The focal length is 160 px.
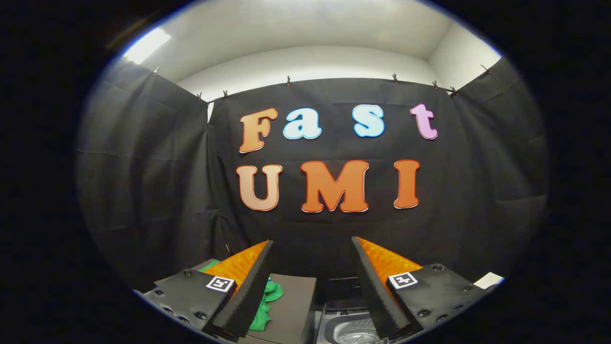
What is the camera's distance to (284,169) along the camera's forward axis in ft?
3.433

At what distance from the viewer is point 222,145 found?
117.7 centimetres

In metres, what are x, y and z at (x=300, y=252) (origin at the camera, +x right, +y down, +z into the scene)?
(-0.038, 0.588, 0.938)

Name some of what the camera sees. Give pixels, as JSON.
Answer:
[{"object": "green garment", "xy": [266, 303]}, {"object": "washing machine", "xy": [352, 331]}]

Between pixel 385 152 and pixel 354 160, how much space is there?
0.214 m

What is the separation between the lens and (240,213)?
3.540 ft

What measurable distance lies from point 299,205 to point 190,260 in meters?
0.932

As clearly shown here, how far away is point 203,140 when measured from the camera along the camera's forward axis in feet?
3.620

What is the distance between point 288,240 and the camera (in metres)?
0.968

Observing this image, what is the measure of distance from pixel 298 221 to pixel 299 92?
3.603ft

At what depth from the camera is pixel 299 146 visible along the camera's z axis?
106.4cm

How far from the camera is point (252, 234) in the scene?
3.427 feet

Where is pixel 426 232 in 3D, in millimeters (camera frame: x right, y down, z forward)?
(766, 439, 765)

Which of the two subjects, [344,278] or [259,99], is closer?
[344,278]

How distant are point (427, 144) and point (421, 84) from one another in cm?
72.2

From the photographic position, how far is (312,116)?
109.2cm
